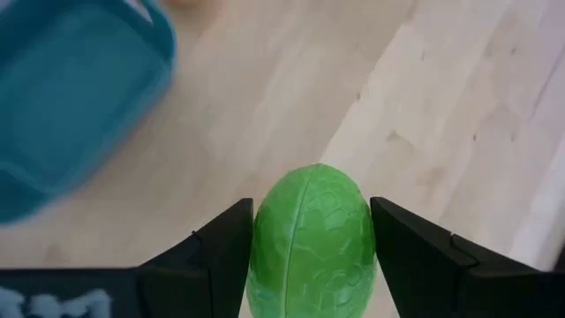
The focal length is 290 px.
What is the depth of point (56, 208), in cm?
20.0
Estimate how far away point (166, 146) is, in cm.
21.9
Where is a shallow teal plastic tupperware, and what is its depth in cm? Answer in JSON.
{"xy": [86, 53], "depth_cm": 20.3}
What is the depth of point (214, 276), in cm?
6.3
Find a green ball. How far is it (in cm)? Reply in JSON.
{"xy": [312, 270], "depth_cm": 8.1}
